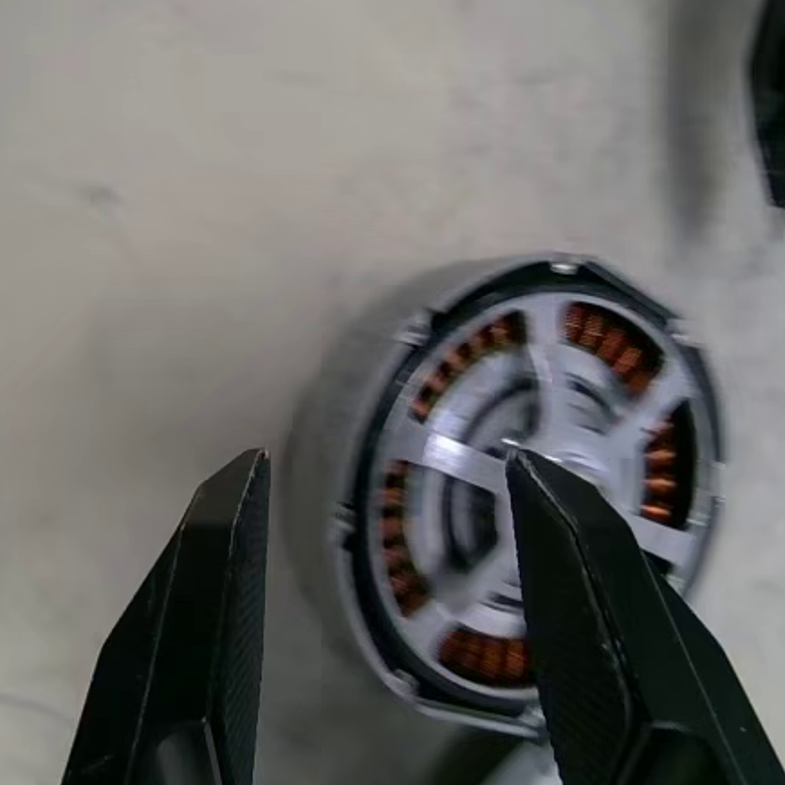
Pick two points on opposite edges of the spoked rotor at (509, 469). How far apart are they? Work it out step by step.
Physical size ≈ 8.4 cm
Edge pixels: (346, 623), (673, 316)
Apparent size = √((673 - 346)² + (623 - 316)²) = 449 px
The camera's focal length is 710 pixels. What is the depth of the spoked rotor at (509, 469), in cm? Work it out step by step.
Distance = focal length · physical size / apparent size = 710 · 8.4 / 449 = 13.3 cm
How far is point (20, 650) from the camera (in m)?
0.12
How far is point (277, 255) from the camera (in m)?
0.14
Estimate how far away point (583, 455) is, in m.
0.12
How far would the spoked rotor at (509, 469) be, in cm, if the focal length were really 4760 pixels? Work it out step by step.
Distance = focal length · physical size / apparent size = 4760 · 8.4 / 449 = 89.1 cm
